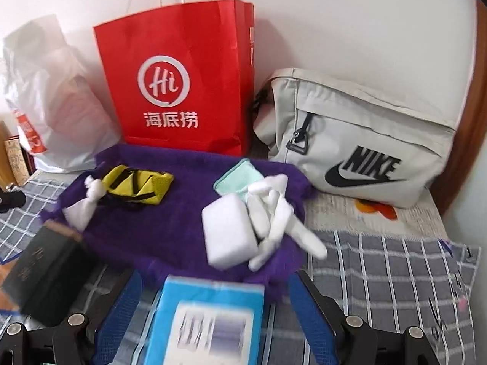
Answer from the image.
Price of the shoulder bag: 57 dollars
[request] will need to grip the white rectangular sponge @ x=229, y=231, how wide is it
[reply] 0.056 m
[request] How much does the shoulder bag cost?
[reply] The shoulder bag costs 57 dollars.
[request] Tell me: the white rectangular sponge @ x=229, y=231 or the blurred blue packet @ x=199, y=363, which is nearer the camera?
[reply] the blurred blue packet
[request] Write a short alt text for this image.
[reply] A purple cloth with small items on it, in front of a row of bags by a wall.
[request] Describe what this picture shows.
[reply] Several bags stand against a pale wall behind a purple cloth holding white and yellow items, with a blurred blue and white packet and dark gripper parts in the foreground.
